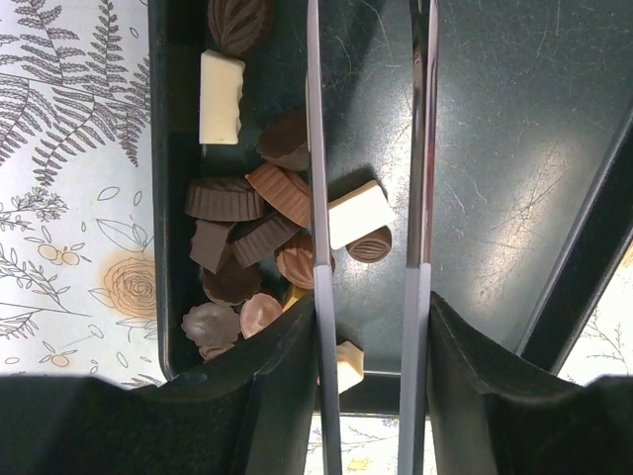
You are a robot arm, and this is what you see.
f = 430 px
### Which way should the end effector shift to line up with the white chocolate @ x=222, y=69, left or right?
left

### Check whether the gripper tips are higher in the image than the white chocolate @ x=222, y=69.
no

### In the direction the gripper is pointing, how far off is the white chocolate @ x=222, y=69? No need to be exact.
0.08 meters

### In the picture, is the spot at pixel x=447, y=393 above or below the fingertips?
below

